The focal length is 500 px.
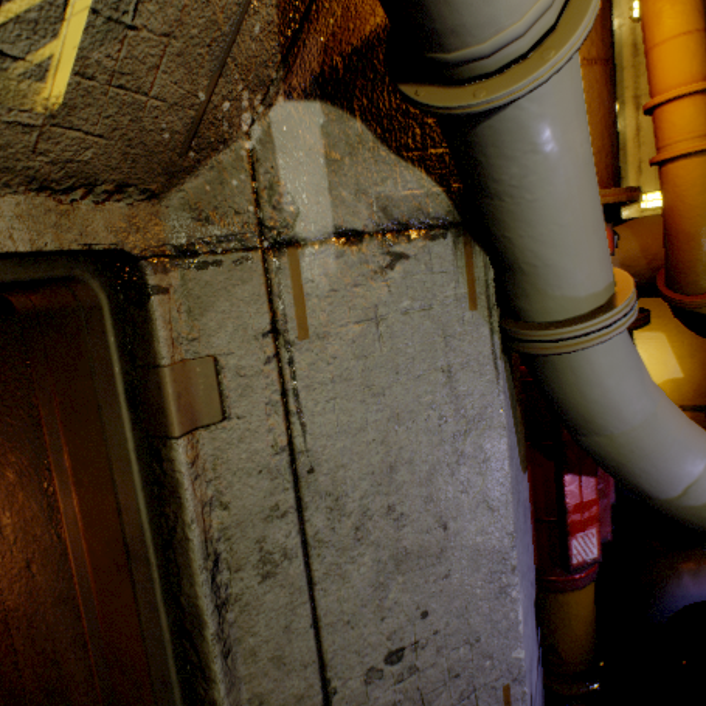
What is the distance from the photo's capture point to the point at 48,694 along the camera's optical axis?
1.78m

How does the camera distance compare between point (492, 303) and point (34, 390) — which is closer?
point (34, 390)

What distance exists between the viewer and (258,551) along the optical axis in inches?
57.4

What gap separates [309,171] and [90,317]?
727 mm

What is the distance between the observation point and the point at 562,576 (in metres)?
2.70

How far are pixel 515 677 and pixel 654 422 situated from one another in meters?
1.12

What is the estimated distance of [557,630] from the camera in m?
2.79

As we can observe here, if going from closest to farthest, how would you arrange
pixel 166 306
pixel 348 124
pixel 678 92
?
pixel 166 306 < pixel 348 124 < pixel 678 92

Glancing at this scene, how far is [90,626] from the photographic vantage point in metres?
1.50

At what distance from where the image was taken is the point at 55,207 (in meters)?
0.95

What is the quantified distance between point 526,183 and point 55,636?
6.96 ft

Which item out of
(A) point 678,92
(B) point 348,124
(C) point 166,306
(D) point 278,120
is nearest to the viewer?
(C) point 166,306

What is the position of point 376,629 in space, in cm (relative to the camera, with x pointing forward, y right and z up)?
(170, 7, -91)

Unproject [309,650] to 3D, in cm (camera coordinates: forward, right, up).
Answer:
(158, -14, -93)

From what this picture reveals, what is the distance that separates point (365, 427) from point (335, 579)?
489 mm

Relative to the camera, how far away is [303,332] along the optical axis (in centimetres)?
146

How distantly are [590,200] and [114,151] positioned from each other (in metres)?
1.31

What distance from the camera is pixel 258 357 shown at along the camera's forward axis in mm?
1396

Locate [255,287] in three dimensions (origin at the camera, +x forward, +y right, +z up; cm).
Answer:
(137, -28, 19)

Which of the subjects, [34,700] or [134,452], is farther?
[34,700]

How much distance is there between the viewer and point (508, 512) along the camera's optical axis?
1955mm

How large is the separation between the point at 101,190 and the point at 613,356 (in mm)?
1668
